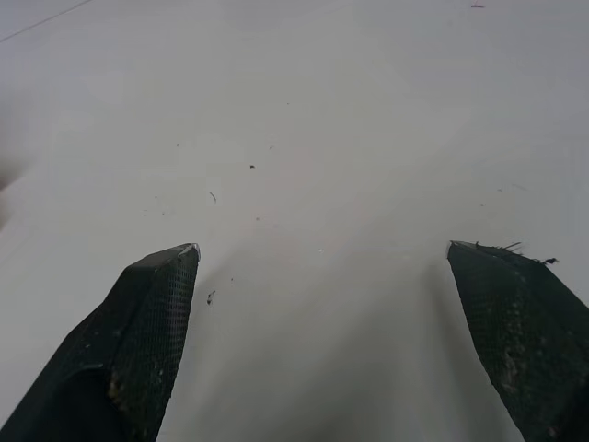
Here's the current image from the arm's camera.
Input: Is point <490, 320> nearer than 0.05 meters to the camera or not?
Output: No.
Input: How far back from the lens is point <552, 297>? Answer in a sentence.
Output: The distance from the camera to point <552, 297> comes out to 0.066 meters.
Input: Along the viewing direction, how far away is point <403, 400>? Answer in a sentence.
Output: In camera coordinates, point <403, 400> has a depth of 0.096 meters.
